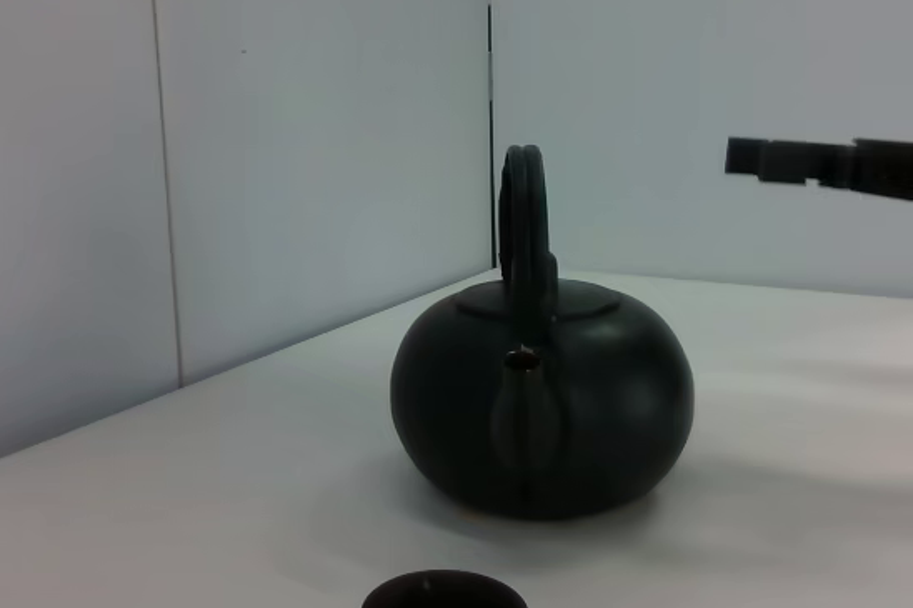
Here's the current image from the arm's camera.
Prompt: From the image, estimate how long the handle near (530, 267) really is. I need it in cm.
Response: approx. 8.5 cm

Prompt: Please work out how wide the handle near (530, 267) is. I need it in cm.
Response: approx. 2.1 cm

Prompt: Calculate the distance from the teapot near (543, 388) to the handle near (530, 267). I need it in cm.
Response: approx. 5.6 cm

